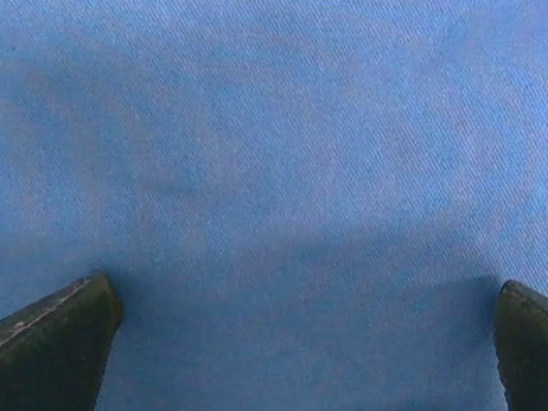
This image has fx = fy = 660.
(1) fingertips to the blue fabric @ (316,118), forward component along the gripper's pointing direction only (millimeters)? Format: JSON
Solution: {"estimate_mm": 28}
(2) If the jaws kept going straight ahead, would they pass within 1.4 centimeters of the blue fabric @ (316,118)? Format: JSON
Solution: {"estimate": false}
